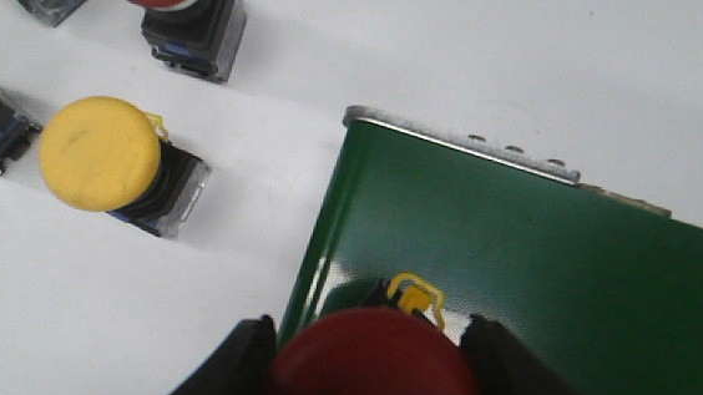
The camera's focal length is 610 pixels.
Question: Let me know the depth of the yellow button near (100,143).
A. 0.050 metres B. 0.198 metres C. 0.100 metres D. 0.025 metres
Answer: B

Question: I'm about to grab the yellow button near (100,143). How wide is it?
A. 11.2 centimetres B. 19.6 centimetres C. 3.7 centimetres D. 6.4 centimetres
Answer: C

